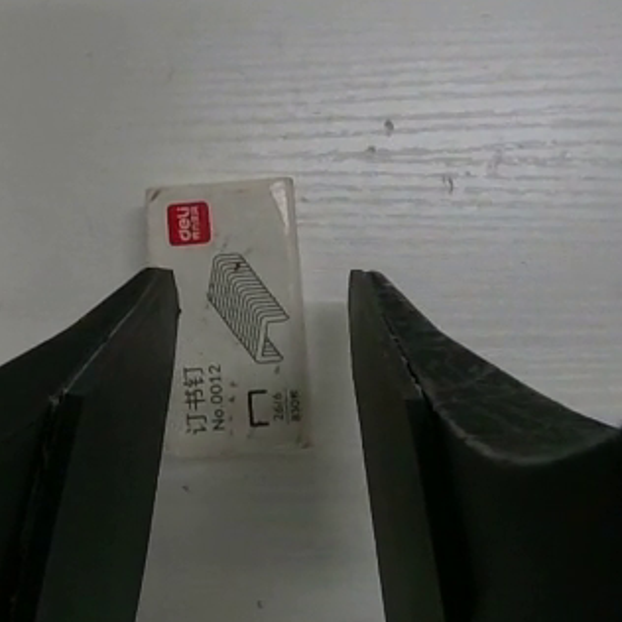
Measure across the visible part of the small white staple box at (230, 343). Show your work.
True size ≈ 5.7 cm
Endpoints: (217, 181), (239, 454)
Size in the image = sqrt((239 - 217)^2 + (454 - 181)^2) = 274 px
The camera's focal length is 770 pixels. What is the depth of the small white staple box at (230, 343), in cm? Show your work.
Distance from the camera = focal length * true size / size in the image = 770 * 5.7 / 274 = 16.0 cm
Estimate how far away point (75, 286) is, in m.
0.165
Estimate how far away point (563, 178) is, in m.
0.173
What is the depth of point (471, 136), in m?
0.174
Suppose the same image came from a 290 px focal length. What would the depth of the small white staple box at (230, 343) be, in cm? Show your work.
Distance from the camera = focal length * true size / size in the image = 290 * 5.7 / 274 = 6.0 cm
